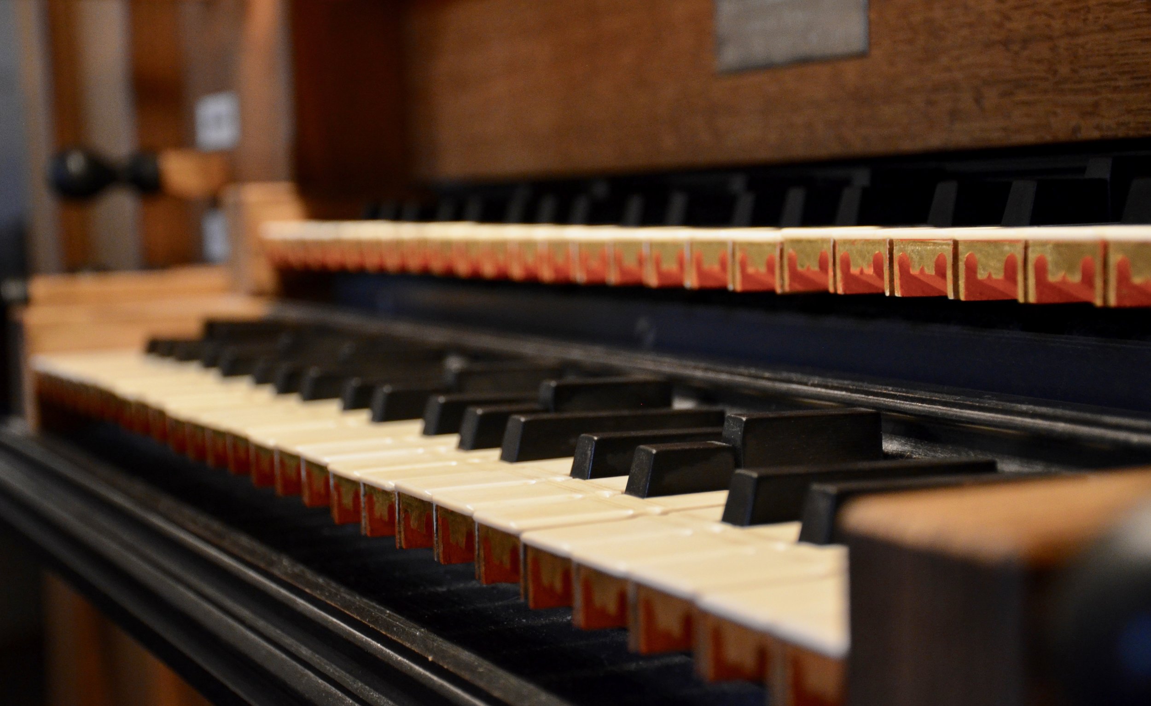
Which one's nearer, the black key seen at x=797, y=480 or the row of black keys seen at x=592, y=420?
The black key.
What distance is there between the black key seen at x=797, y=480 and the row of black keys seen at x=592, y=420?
Approximately 12.6 cm.
